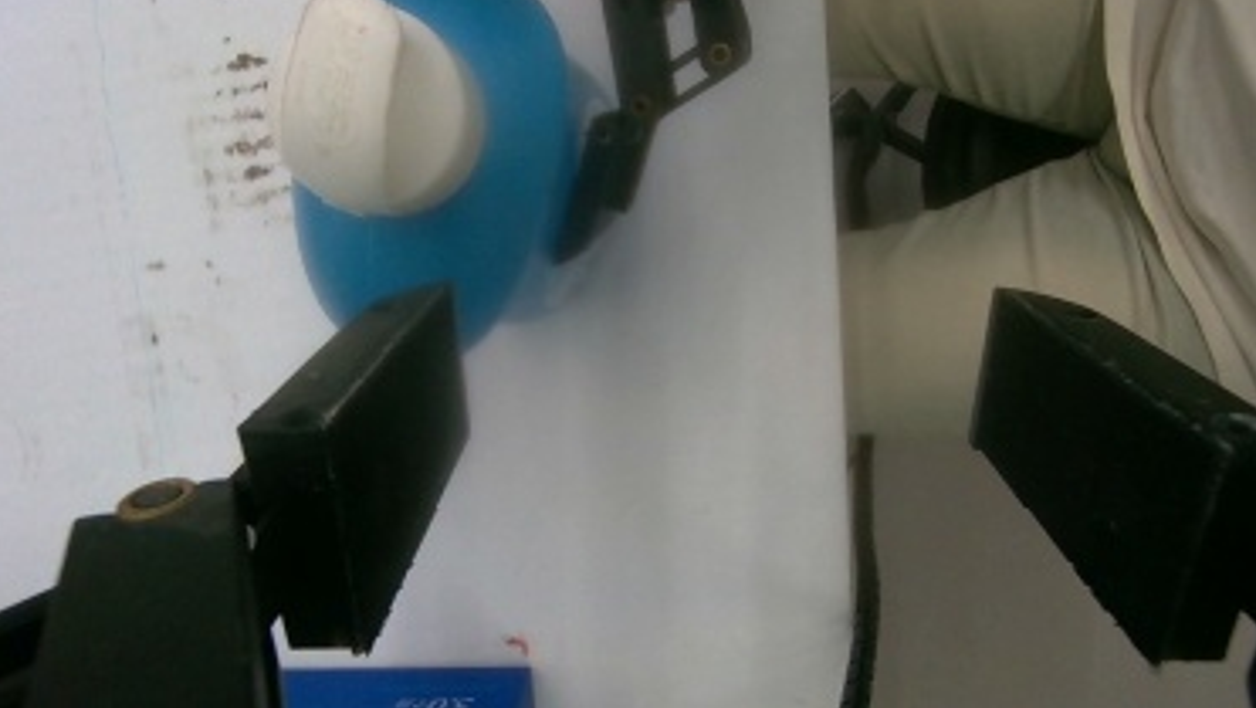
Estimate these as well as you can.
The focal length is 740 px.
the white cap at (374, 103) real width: 1.6 inches.
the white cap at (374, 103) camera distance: 5.2 inches.
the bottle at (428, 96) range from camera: 5.5 inches.
